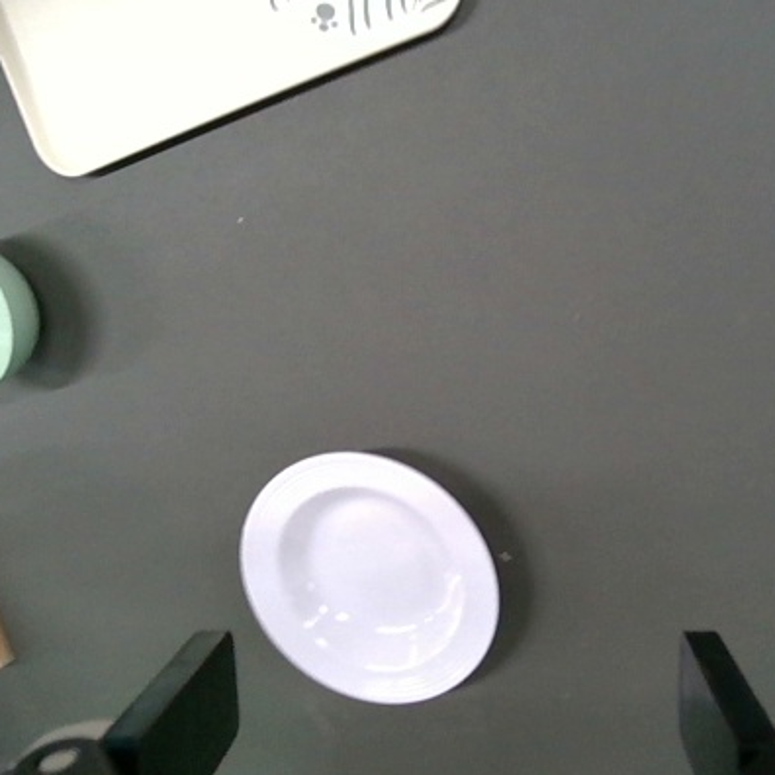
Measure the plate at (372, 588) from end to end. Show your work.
Real span: about 21.7 cm
Endpoints: (273, 480), (466, 674)
Span in pixels = sqrt((466 - 273)^2 + (674 - 480)^2) = 274 px
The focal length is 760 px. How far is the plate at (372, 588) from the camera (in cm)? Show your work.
Depth = focal length * real span / span in pixels = 760 * 21.7 / 274 = 60.2 cm
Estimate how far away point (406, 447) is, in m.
0.601
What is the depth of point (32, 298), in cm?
63.7
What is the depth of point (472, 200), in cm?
53.8
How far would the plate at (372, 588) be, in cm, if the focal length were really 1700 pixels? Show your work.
Depth = focal length * real span / span in pixels = 1700 * 21.7 / 274 = 134.6 cm
